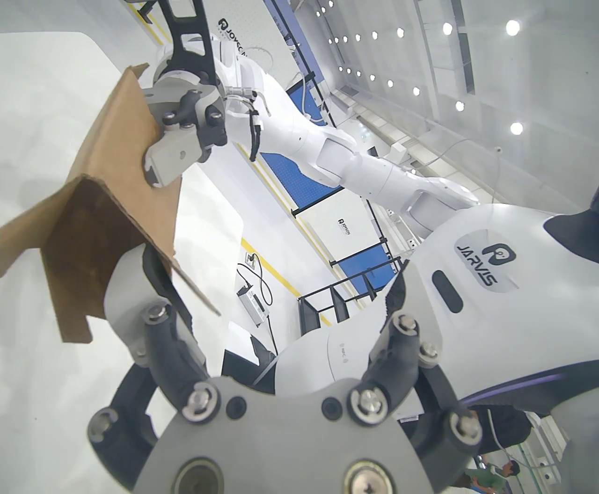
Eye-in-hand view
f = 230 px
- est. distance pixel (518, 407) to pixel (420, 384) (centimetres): 35.4
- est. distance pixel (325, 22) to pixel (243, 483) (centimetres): 724.8
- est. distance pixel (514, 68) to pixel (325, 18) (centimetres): 437.7
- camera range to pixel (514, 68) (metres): 2.393
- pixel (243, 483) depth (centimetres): 4.5
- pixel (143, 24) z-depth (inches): 78.0
